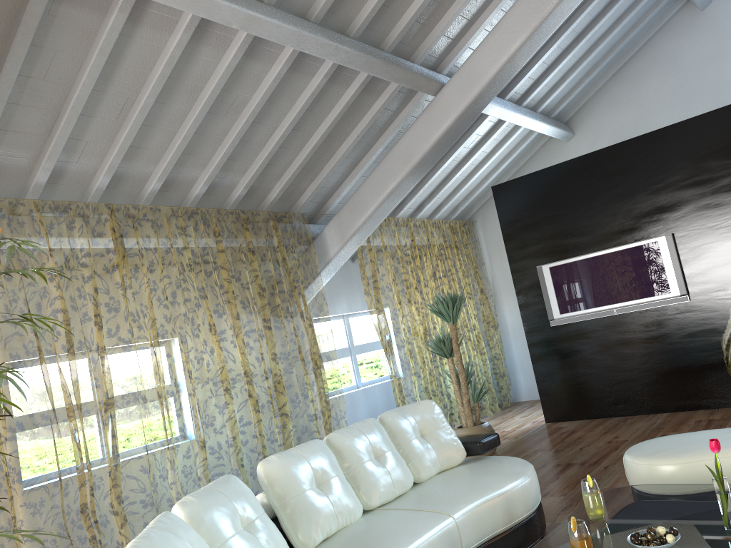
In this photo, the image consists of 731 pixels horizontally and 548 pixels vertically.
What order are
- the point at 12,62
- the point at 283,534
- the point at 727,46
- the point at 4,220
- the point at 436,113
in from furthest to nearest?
the point at 4,220 → the point at 727,46 → the point at 436,113 → the point at 12,62 → the point at 283,534

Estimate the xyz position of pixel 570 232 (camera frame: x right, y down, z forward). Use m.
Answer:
(2.09, -0.42, 6.43)

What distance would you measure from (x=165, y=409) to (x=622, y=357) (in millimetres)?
5670

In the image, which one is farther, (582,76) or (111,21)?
(582,76)

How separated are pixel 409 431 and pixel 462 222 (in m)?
12.3

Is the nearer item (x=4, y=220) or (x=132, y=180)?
(x=132, y=180)

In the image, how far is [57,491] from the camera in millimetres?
8274

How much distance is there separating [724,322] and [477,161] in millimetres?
3320

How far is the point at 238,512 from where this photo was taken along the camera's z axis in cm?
252

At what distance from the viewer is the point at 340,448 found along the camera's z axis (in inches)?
126

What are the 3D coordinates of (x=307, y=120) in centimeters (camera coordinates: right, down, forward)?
(-48, -128, 528)

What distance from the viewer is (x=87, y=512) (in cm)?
1154

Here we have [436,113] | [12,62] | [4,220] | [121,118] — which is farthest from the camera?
[4,220]

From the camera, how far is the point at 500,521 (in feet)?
10.2

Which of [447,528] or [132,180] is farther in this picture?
[132,180]

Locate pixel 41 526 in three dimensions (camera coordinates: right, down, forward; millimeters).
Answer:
(-4125, 3225, 8067)

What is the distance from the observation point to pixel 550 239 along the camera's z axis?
6569 millimetres

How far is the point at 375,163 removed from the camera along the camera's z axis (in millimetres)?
6432

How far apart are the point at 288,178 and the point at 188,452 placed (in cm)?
509

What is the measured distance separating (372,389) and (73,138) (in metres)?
4.75

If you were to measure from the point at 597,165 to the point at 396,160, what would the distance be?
81.0 inches

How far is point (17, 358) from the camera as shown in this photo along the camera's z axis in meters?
8.61

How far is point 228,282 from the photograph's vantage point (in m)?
14.5
